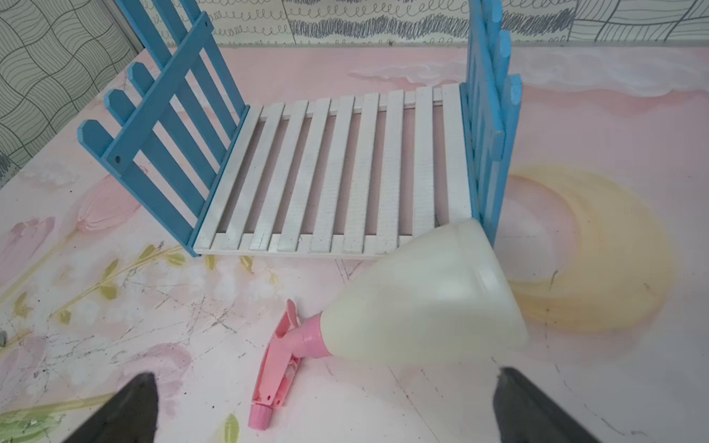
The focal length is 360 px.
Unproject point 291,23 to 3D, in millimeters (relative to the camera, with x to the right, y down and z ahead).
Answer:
(-108, -317, 576)

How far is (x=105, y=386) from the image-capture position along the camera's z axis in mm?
317

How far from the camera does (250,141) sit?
44.2cm

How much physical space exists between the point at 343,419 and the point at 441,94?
12.76 inches

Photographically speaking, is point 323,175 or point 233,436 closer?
point 233,436

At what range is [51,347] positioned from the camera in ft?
1.141

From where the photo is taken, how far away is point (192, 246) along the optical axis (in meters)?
0.361

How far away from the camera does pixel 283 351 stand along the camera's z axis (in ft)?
0.951

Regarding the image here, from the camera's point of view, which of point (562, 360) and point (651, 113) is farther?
point (651, 113)

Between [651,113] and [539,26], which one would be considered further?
[539,26]

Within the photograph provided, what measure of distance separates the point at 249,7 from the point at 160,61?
0.337 meters

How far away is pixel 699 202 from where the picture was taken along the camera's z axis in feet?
1.045

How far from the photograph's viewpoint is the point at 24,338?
0.358 m

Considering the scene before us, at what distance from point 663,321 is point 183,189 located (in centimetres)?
40.8

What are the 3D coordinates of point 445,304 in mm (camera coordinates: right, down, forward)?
(53, 46, 227)

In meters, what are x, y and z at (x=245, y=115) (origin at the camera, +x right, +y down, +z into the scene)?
(-0.149, -0.135, 0.461)

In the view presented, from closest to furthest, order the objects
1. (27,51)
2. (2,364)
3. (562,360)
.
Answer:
(562,360)
(2,364)
(27,51)

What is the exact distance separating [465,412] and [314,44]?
547 millimetres

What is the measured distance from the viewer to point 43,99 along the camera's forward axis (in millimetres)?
587

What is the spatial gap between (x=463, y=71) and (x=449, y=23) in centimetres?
9.4

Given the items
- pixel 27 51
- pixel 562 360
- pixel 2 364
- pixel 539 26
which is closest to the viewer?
pixel 562 360

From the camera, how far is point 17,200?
0.491m

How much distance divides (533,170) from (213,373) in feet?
1.128
